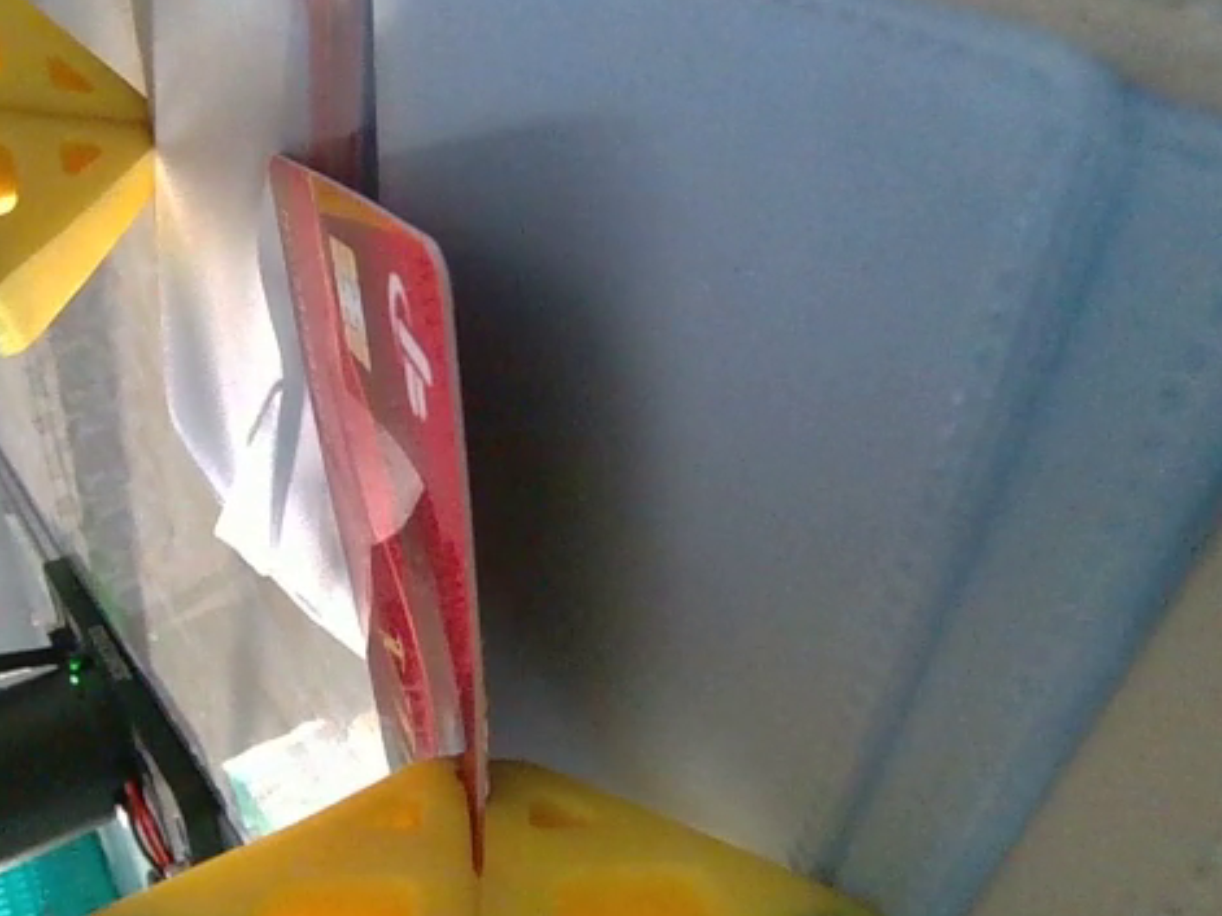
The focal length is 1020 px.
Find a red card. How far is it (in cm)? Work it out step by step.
Pixel: (369, 278)
Opposite edges: (351, 192), (479, 854)
Size in the image = √((479 - 351)² + (854 - 192)²) = 674 px
Physical size ≈ 5.1 cm
Depth = focal length × physical size / size in the image = 1020 × 5.1 / 674 = 7.7 cm
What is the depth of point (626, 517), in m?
0.084
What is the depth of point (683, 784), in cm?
8.9
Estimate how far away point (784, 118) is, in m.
0.061
